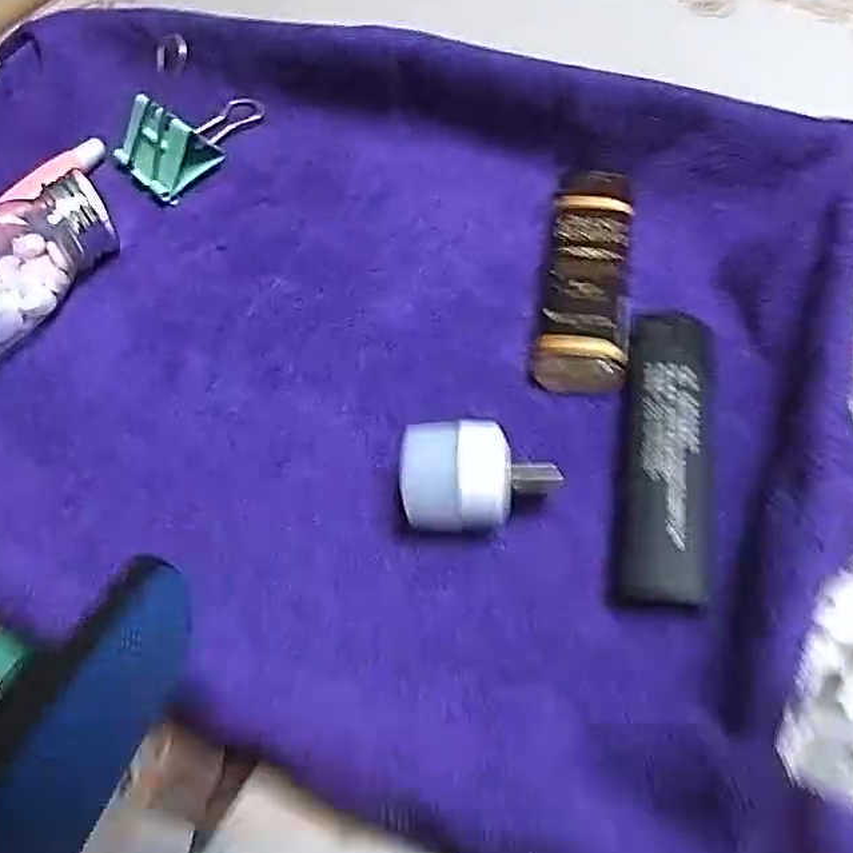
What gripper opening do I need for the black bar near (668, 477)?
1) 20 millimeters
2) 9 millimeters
1) 20 millimeters

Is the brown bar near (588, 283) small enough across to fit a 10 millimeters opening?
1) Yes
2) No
2) No

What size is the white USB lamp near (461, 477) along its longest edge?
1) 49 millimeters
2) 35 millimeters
2) 35 millimeters

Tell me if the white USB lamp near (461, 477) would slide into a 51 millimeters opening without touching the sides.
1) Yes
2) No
1) Yes

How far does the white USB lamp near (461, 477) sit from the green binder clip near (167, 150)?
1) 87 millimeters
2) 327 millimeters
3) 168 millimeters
3) 168 millimeters

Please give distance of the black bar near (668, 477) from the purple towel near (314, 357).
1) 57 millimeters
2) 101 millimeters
2) 101 millimeters

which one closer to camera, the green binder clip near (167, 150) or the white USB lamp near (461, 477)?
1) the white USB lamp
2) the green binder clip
1) the white USB lamp

